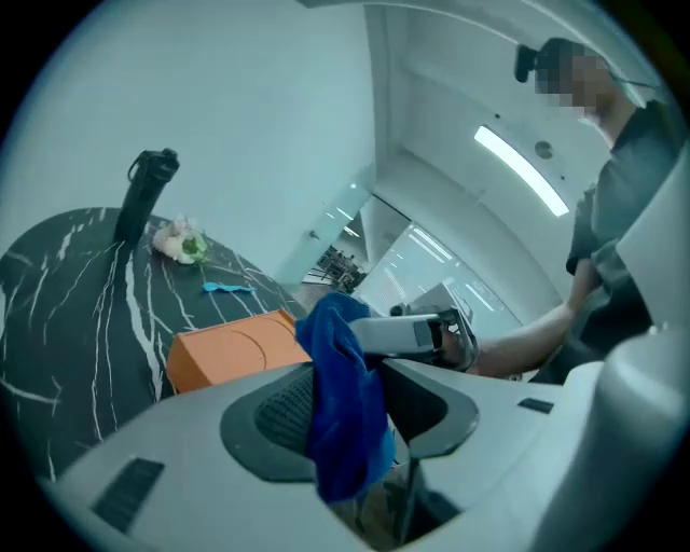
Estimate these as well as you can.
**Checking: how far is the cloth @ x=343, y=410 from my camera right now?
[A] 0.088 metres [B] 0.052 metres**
[A]

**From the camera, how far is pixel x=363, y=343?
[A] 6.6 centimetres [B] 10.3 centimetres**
[B]

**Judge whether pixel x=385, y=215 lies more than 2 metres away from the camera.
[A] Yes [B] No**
[A]

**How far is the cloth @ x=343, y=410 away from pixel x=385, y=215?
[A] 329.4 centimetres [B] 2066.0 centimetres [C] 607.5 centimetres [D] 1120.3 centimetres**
[A]

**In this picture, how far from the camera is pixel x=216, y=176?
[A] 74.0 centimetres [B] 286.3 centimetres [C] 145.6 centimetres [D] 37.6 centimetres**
[A]

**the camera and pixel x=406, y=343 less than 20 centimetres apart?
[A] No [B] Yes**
[B]

